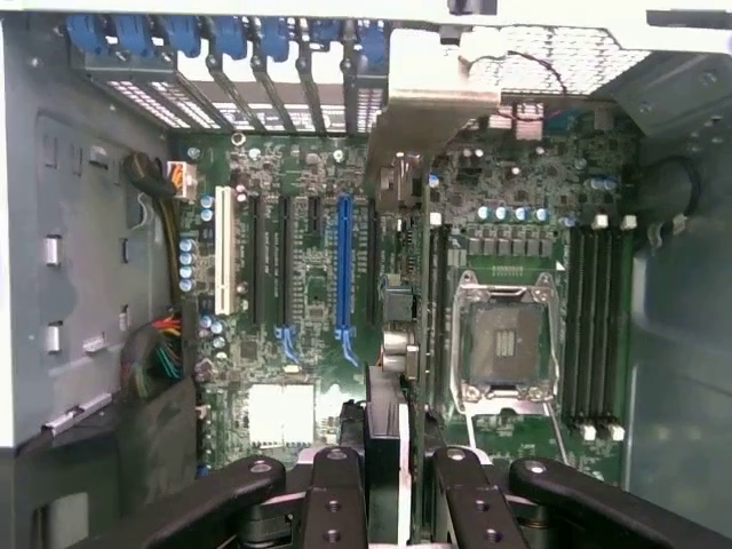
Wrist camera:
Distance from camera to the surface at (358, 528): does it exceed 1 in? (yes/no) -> Yes
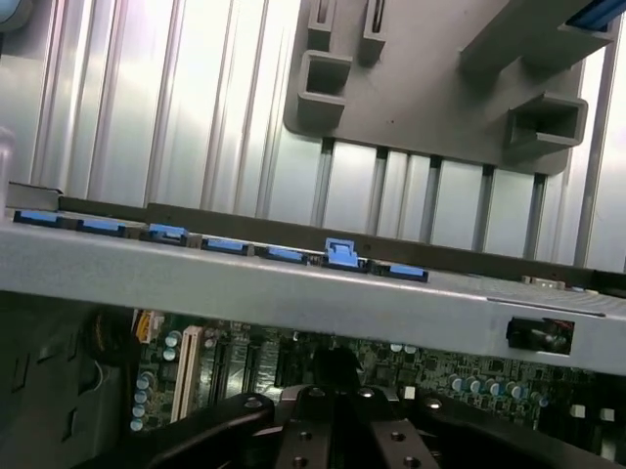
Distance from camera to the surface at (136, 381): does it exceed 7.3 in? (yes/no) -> Yes
